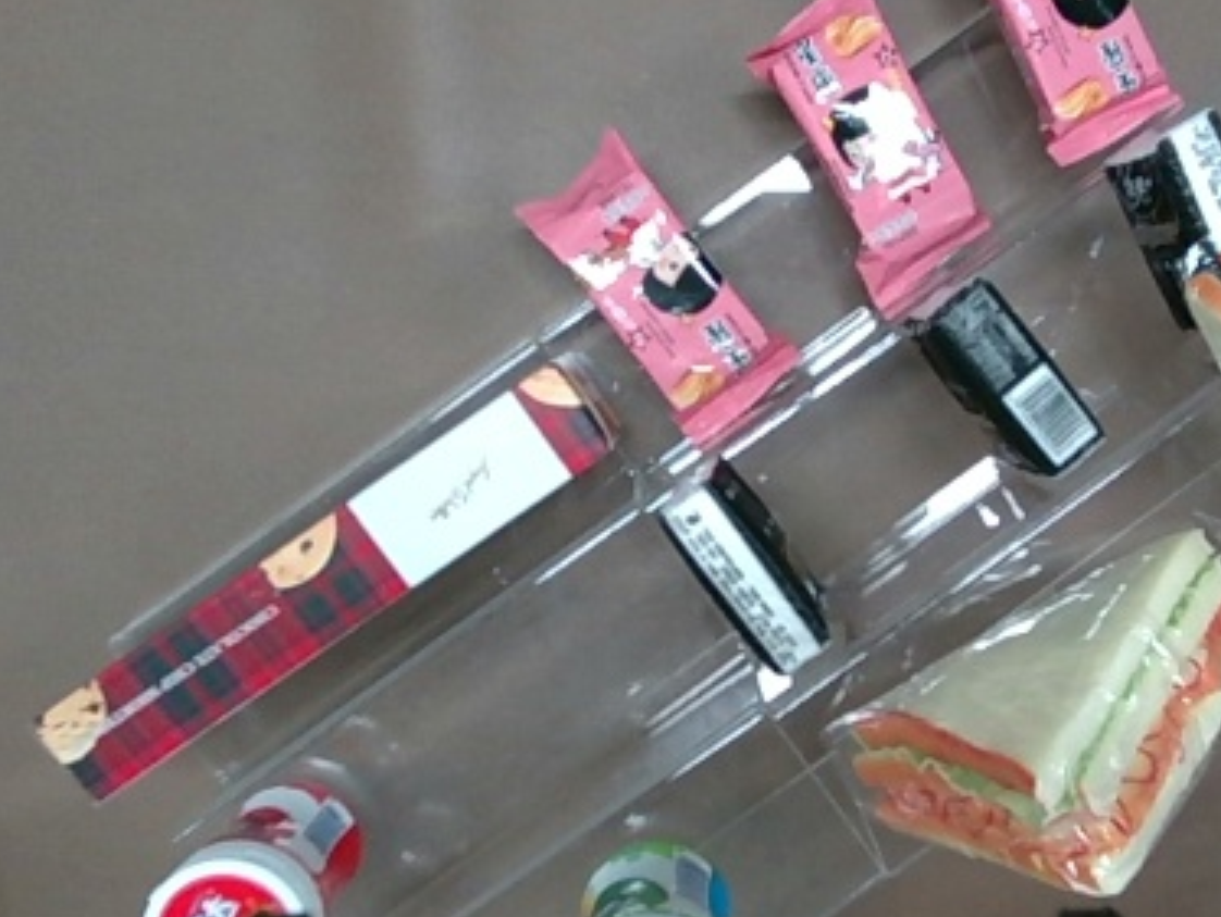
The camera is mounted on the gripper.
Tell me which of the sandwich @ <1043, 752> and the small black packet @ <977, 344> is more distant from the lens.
the small black packet
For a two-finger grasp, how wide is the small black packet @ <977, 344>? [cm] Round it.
about 3 centimetres
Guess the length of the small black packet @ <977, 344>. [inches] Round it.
about 3 inches
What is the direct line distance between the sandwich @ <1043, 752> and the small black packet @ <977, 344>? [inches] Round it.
about 6 inches
